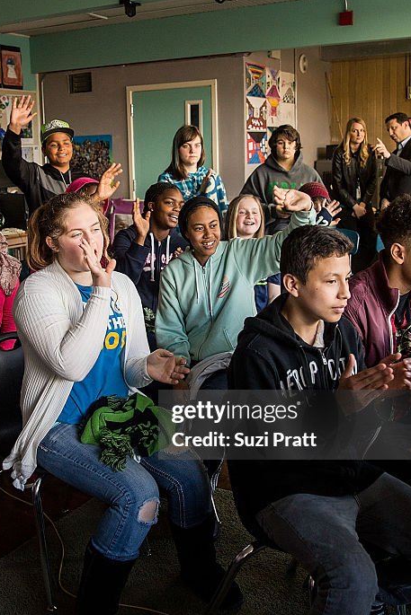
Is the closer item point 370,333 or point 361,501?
point 361,501

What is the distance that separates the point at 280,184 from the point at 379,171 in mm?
1359

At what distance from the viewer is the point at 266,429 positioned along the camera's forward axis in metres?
1.67

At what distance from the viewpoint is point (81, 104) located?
24.3 ft

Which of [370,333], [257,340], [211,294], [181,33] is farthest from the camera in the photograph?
[181,33]

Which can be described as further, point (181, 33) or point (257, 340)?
point (181, 33)

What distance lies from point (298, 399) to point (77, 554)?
3.51ft

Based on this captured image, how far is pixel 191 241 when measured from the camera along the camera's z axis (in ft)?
8.56

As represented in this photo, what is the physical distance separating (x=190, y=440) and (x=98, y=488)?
37cm

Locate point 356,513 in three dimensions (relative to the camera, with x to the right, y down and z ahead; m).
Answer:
(0.35, 0.48, 1.65)

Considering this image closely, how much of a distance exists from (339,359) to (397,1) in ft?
15.3

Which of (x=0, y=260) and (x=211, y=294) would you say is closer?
(x=211, y=294)

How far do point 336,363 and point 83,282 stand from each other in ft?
2.57

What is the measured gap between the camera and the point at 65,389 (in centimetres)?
193

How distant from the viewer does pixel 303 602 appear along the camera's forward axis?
205 centimetres

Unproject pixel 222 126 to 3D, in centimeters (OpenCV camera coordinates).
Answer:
(17, -182, 688)

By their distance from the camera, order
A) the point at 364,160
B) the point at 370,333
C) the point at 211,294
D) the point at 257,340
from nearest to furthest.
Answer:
the point at 257,340 < the point at 370,333 < the point at 211,294 < the point at 364,160

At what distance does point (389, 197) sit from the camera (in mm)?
4955

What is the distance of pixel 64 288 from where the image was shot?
199cm

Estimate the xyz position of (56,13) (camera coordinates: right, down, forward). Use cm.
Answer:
(-100, -196, 457)

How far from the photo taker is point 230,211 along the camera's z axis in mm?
3246

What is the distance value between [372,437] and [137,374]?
720mm

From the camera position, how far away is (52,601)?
2.06 metres
